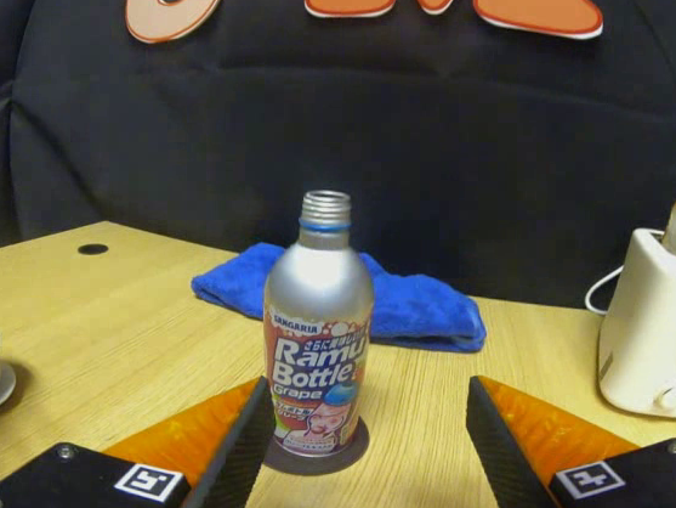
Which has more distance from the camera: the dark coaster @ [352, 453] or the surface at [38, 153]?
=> The surface at [38, 153] is deeper.
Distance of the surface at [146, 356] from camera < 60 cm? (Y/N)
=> Y
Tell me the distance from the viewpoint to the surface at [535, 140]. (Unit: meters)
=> Estimated at 0.399 m.
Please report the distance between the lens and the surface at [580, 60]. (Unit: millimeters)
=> About 333 mm from the camera.
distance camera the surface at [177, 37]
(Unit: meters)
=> Around 0.483 m.
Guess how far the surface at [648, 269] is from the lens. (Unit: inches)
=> I'd estimate 9.8 in.
